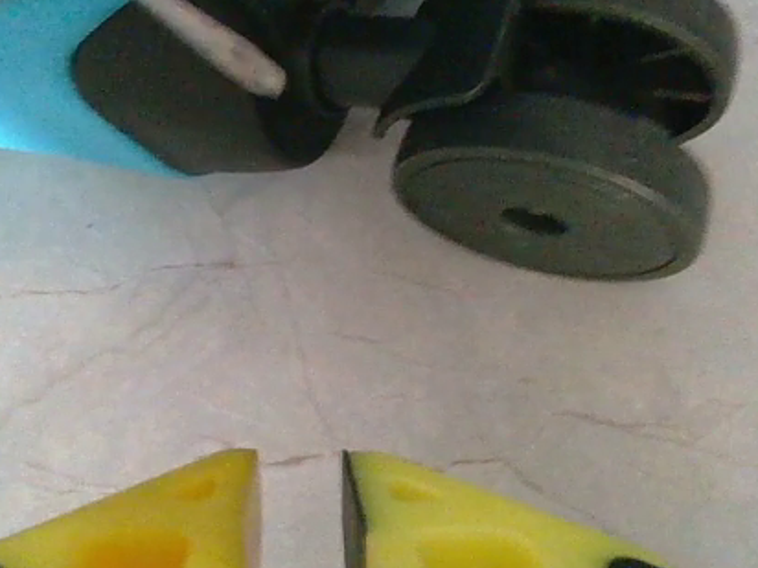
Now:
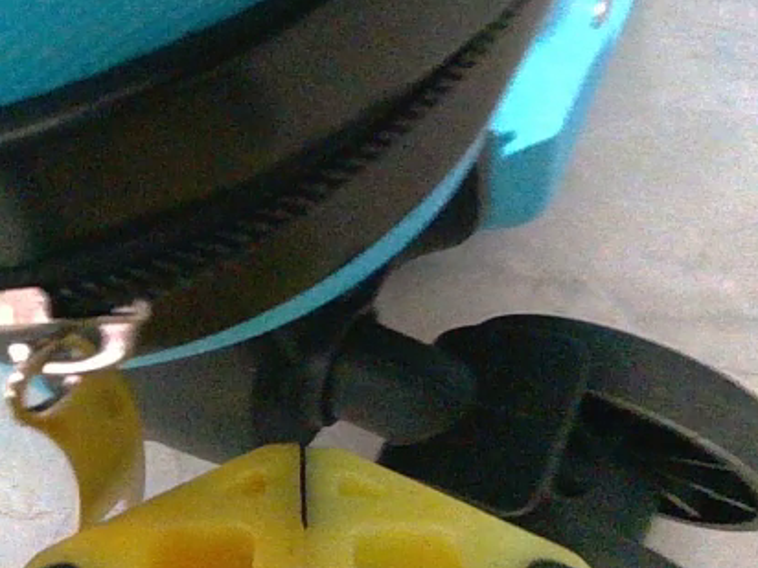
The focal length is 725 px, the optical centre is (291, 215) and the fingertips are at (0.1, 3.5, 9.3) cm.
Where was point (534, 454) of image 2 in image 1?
[481, 53]
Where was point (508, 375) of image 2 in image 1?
[461, 9]
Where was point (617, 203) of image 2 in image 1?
out of view
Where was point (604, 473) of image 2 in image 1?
[566, 84]
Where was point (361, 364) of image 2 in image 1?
[341, 50]
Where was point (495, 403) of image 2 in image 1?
[451, 33]
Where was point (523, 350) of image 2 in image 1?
out of view
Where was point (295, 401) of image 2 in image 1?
[291, 95]
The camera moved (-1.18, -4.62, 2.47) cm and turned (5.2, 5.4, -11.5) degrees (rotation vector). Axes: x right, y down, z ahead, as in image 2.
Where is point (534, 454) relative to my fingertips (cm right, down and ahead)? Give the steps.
In image 1: (481, 53)
Lens distortion: small
With the camera's turn undone = (481, 53) rotated by (-5.2, -5.4, 11.5) degrees = (429, 156)
Disparity in y = 156 − 454 = -298 px
Pixels from centre = 156 − 215 = -59 px
Depth = (focal length × move down − pixels from centre × move ahead) / disparity = (725 × (-4.62) − (-59) × 2.47) / (-298) = (-3349.5 − (-145.73)) / (-298) = -3203.77 / (-298) = 10.8 cm
Right of the camera = (x − centre x) × depth / focal length = (534 − 291) × 10.8 / 725 = 3.6 cm
Down from the camera = (y − centre y) × depth / focal length = (454 − 215) × 10.8 / 725 = 3.6 cm
From the fingertips = (right, down, depth) − fingertips = (3.6, 3.6, 10.8) − (0.1, 3.5, 9.3) = (3.5, 0.1, 1.5) cm
Between the fingers? maybe
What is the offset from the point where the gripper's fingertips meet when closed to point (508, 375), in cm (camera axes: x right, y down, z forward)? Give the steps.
In image 1: (461, 9)
Lens distortion: small
With the camera's turn undone = (461, 9) rotated by (-5.2, -5.4, 11.5) degrees = (418, 111)
Disparity in y = 111 − 375 = -264 px
Pixels from centre = 111 − 215 = -104 px
Depth = (focal length × move down − pixels from centre × move ahead) / disparity = (725 × (-4.62) − (-104) × 2.47) / (-264) = (-3349.5 − (-256.88)) / (-264) = -3092.62 / (-264) = 11.7 cm
Right of the camera = (x − centre x) × depth / focal length = (508 − 291) × 11.7 / 725 = 3.5 cm
Down from the camera = (y − centre y) × depth / focal length = (375 − 215) × 11.7 / 725 = 2.6 cm
From the fingertips = (right, down, depth) − fingertips = (3.5, 2.6, 11.7) − (0.1, 3.5, 9.3) = (3.4, -0.9, 2.4) cm
Between the fingers? no
